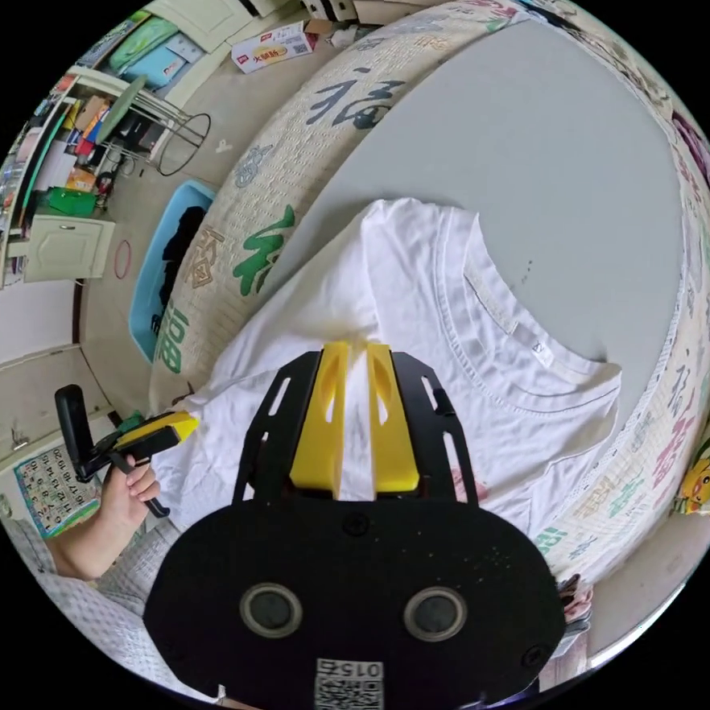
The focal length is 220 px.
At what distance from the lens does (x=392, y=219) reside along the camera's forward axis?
0.210 m

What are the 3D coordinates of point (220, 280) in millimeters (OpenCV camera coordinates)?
(-205, -111, 297)

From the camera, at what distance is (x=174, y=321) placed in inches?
13.03

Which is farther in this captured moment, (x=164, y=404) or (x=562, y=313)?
(x=164, y=404)

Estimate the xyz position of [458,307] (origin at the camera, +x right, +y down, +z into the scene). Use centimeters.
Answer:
(10.9, -4.9, 21.9)

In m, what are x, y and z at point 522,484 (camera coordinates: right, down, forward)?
(0.247, 0.193, 0.246)

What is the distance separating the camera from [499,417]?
235mm

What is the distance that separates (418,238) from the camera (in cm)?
20.9

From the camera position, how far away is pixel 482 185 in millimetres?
188

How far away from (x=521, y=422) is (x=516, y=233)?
0.226m

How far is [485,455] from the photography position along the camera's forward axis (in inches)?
9.73

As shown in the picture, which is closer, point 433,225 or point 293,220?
point 433,225

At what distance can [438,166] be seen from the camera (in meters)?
0.192

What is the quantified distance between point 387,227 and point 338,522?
24.5 centimetres

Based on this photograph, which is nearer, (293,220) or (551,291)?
(551,291)

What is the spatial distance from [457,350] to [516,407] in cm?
11.0

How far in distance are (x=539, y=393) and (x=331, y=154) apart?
1.346 feet

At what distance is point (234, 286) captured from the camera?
292mm

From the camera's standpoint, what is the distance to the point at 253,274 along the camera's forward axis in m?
0.282

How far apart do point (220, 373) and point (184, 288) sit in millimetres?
184

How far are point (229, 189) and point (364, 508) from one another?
17.52 inches
